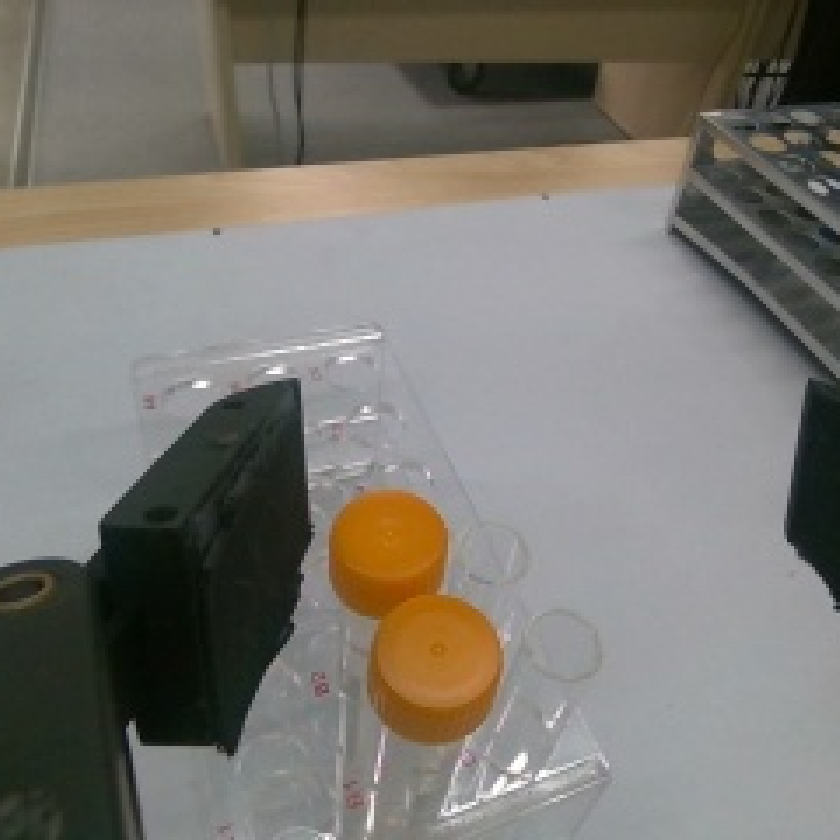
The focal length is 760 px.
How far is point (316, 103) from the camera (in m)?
2.100
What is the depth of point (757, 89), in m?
1.785
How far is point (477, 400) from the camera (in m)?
0.335
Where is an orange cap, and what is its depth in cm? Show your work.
Position in the image: (432, 656)
Opposite edges: (435, 596), (435, 740)
Size in the image = 740 - 596 = 144 px
Actual size ~ 2.1 cm
Depth = focal length * actual size / size in the image = 760 * 2.1 / 144 = 11.1 cm
